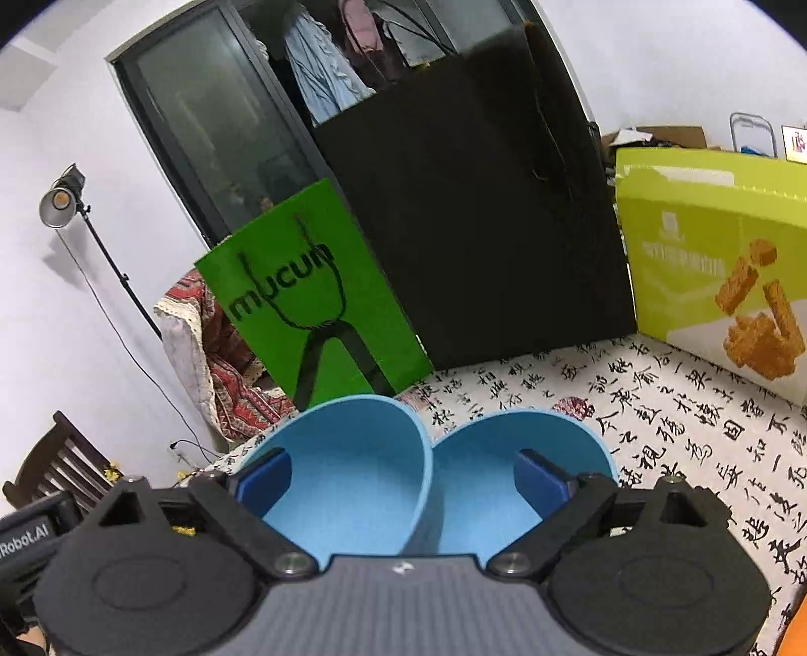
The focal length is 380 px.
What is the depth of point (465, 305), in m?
0.40
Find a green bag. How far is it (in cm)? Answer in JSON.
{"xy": [298, 283], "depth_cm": 38.4}
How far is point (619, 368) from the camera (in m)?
0.33
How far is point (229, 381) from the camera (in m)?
0.86
